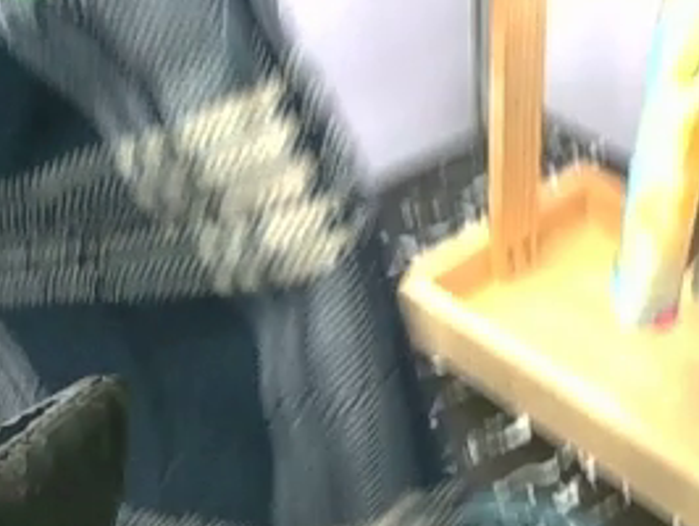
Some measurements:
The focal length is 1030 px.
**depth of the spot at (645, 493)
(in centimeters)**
70.3 centimeters.

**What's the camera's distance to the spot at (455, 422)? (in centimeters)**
78.2 centimeters.

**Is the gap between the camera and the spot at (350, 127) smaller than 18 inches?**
No.

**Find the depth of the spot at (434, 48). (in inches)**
43.4 inches.

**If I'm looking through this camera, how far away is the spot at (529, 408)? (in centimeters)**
77.0 centimeters.

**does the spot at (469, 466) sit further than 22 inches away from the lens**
Yes.

